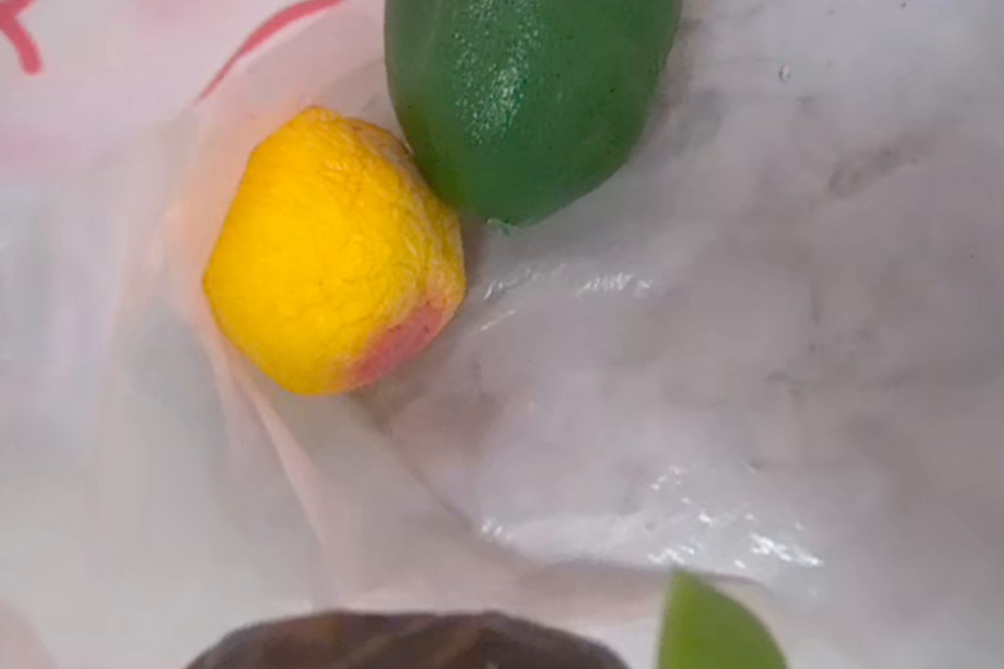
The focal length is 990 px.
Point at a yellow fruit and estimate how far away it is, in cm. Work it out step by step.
Location: (334, 253)
Edges: (249, 158), (406, 361)
Span in pixels = √((406 − 249)² + (361 − 158)²) = 257 px
Actual span ≈ 5.6 cm
Depth = focal length × actual span ÷ span in pixels = 990 × 5.6 ÷ 257 = 21.6 cm
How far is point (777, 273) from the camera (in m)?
0.226
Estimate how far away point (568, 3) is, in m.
0.206
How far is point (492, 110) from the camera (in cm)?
20.4
